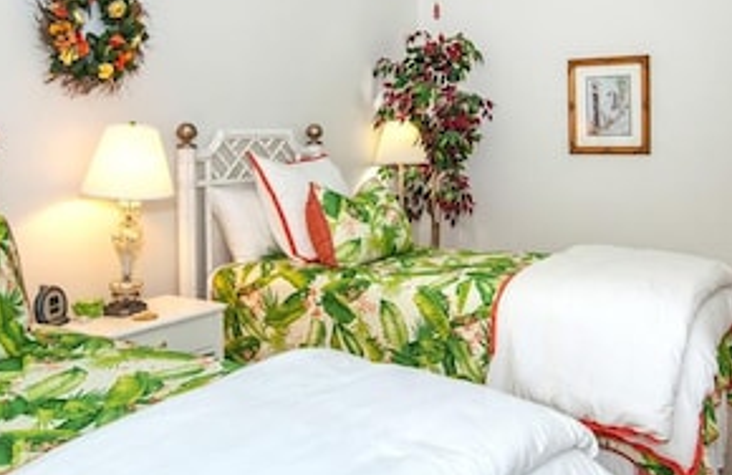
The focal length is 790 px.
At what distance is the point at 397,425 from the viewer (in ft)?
4.65

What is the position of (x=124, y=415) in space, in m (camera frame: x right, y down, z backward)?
(-0.48, 0.35, -1.59)

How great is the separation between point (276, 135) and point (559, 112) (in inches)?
76.5

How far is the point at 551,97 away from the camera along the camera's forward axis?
504cm

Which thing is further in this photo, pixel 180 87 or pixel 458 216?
pixel 458 216

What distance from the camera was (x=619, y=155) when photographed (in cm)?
486

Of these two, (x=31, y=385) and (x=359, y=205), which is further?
(x=359, y=205)

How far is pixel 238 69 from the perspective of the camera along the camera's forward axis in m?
3.95

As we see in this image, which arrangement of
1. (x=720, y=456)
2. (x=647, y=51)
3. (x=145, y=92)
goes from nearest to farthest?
(x=720, y=456) → (x=145, y=92) → (x=647, y=51)

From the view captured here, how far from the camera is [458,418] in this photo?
146cm

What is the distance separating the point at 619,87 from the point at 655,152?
0.45 metres

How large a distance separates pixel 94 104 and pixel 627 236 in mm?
3215

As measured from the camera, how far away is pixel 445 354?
288 centimetres

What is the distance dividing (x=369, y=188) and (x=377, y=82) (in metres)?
1.30

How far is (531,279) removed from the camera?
289 centimetres

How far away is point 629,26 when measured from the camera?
15.6 ft

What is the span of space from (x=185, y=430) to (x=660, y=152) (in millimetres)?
4042

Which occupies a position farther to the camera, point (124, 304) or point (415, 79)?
point (415, 79)

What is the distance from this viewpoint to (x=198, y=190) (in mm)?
3713

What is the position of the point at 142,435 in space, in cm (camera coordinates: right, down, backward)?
(-38, 33, -136)

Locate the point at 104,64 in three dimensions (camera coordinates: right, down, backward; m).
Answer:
(-1.05, -0.70, -3.15)

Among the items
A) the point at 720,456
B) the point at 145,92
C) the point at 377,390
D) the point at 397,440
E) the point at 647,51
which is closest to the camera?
the point at 397,440

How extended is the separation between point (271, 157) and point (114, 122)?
983 millimetres
